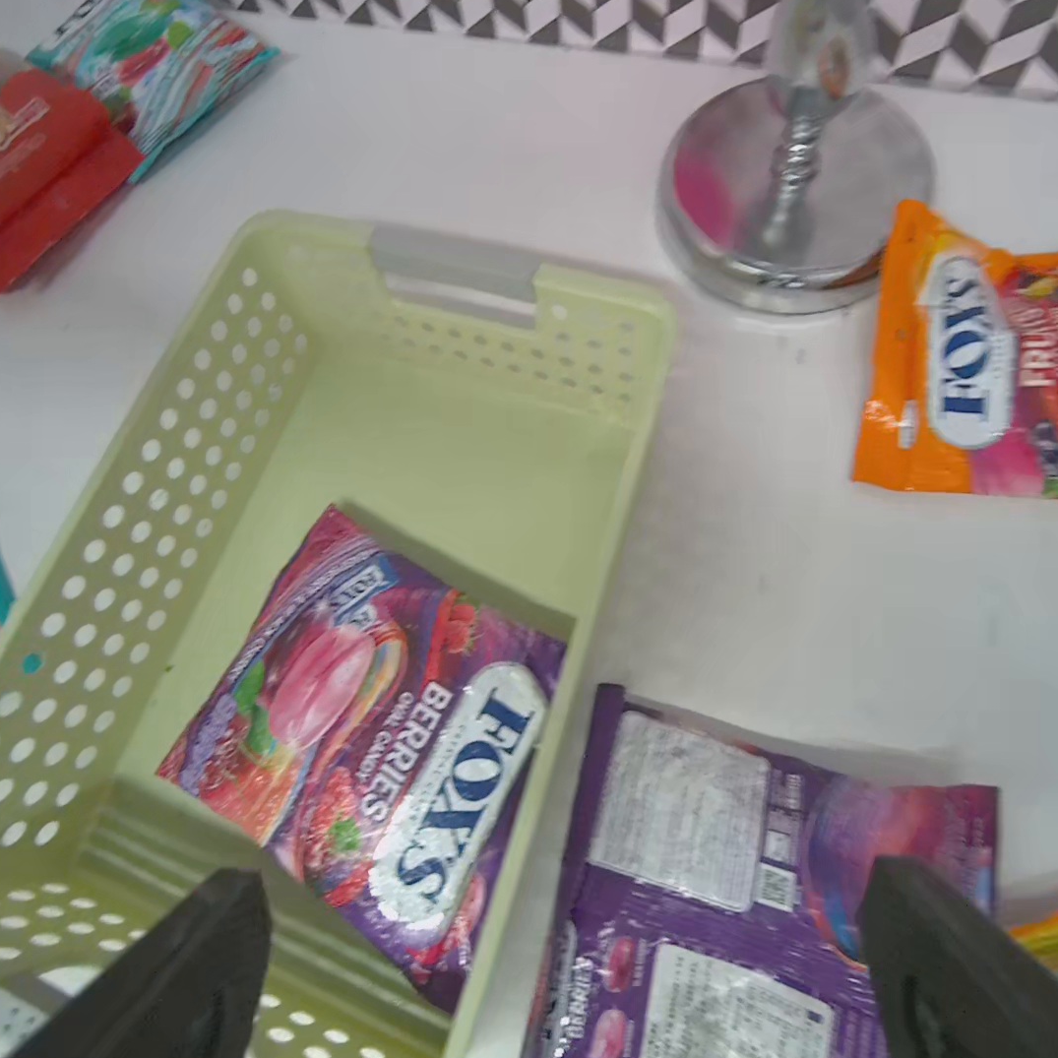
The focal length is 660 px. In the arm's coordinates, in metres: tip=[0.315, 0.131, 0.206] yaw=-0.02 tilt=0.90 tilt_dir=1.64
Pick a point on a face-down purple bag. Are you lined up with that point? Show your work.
Face-down purple bag: at (704, 874)
Going straight down, the gripper lands at: (585, 858)
Offset right in the picture: about 0.044 m
Offset up in the picture: about -0.004 m
Picture right, in the arm's axes = (cos(yaw), sin(yaw)) = (cos(-0.02), sin(-0.02)) = (1.000, -0.020)
Picture up, in the arm's axes = (-sin(yaw), cos(yaw)) = (0.020, 1.000)
Move = offset right * picture right + offset up * picture up = 0.044 * (1.000, -0.020) + (-0.004) * (0.020, 1.000) = (0.044, -0.005) m
Target = tip + move = (0.315, 0.131) + (0.044, -0.005) = (0.359, 0.126) m
Length of the move = sqrt(0.044^2 + (-0.005)^2) = 0.044 m
Lined up (within 0.02 m)? 0.044 >= 0.02, so no
